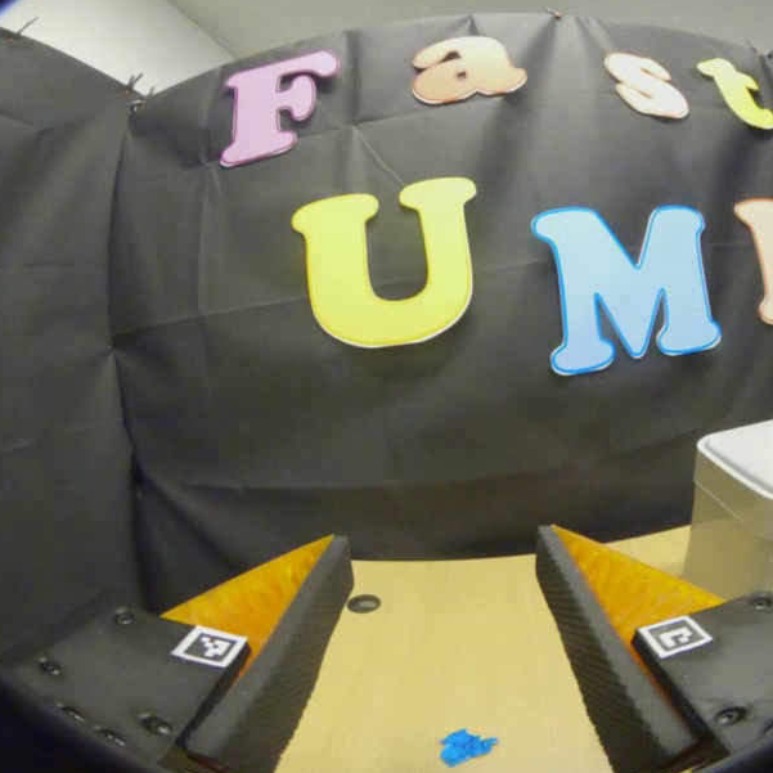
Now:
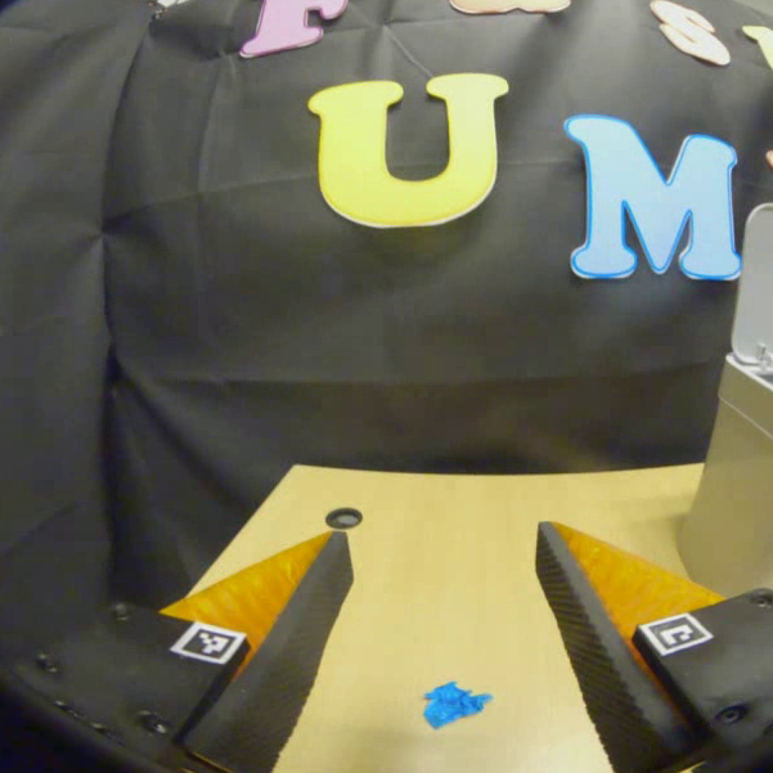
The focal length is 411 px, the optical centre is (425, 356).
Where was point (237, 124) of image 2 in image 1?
[228, 244]
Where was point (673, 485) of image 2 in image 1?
[669, 552]
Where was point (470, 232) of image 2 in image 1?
[455, 341]
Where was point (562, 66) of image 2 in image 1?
[525, 154]
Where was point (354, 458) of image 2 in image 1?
[368, 550]
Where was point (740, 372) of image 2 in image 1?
[711, 461]
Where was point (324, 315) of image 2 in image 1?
[329, 428]
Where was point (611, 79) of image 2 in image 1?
[573, 159]
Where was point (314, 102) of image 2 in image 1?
[297, 219]
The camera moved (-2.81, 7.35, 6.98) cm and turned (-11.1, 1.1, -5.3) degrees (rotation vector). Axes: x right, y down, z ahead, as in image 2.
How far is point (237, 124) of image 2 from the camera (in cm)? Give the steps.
Same point in image 1: (228, 244)
Lens distortion: too large to triangulate
Estimated depth ~ 66.2 cm
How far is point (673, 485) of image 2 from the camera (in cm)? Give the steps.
Same point in image 1: (669, 552)
Lens distortion: too large to triangulate
Estimated depth ~ 59.6 cm
